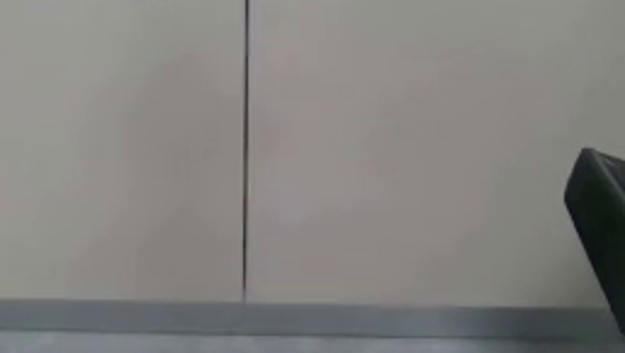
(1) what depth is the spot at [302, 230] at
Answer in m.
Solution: 0.752 metres.
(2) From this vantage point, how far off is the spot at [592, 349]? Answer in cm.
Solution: 92.1 centimetres.
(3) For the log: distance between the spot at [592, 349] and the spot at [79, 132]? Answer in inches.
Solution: 24.3 inches.
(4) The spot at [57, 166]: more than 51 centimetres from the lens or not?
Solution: Yes.
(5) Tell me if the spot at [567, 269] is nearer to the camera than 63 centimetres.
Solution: No.
